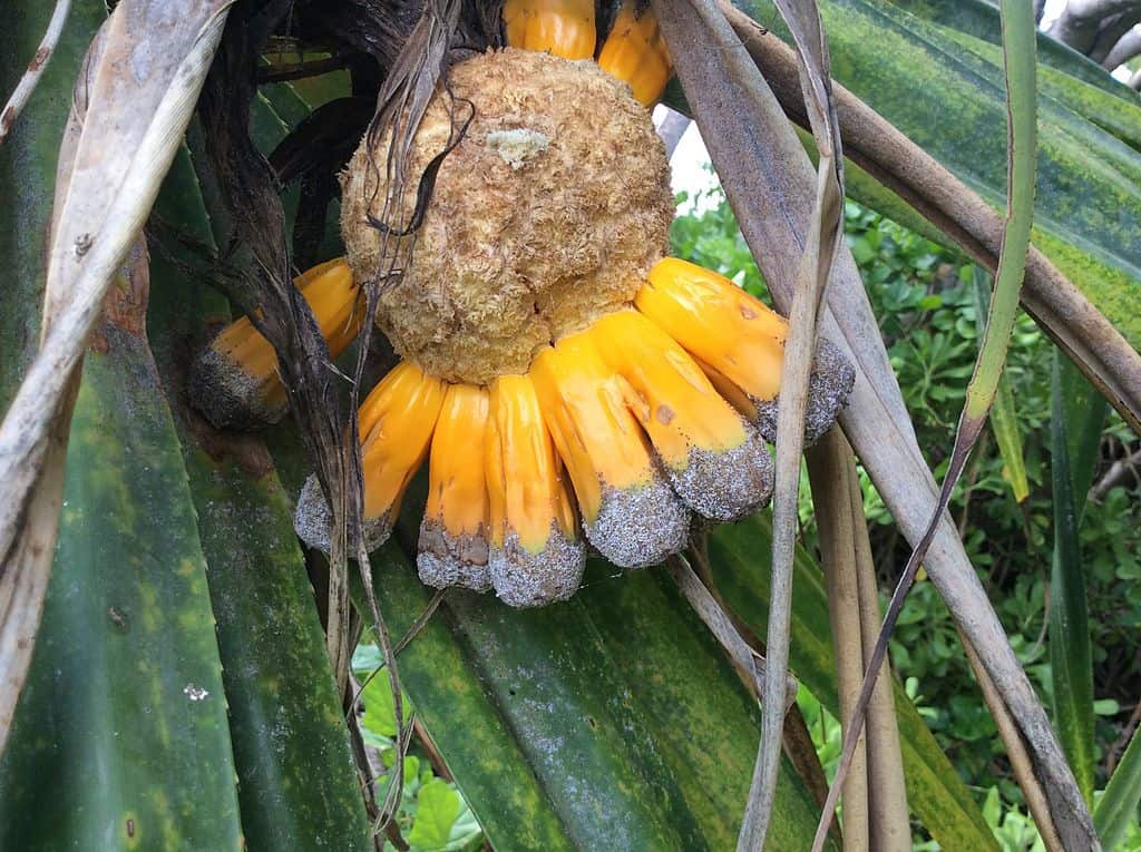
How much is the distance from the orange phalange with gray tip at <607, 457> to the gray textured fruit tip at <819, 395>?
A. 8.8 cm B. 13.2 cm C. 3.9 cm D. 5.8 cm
D. 5.8 cm
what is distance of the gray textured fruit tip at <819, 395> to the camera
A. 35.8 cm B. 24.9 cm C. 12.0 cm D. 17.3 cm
A. 35.8 cm
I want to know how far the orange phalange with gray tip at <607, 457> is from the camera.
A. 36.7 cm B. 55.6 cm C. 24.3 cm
A. 36.7 cm
